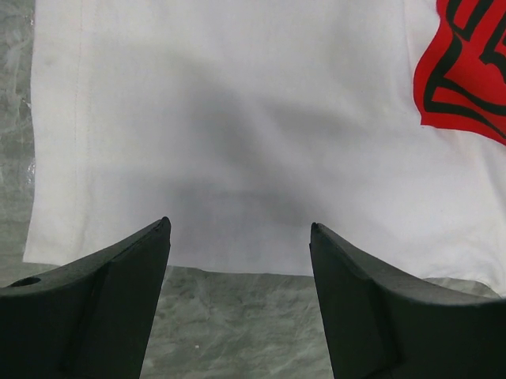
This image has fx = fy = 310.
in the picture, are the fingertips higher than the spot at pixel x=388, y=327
Yes.
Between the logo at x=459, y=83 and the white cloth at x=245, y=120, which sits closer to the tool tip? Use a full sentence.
Relative to the fingertips, the closer of the logo at x=459, y=83 and the white cloth at x=245, y=120 is the white cloth.
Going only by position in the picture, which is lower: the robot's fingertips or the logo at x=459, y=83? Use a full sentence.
In the picture, the robot's fingertips appear lower than the logo at x=459, y=83.
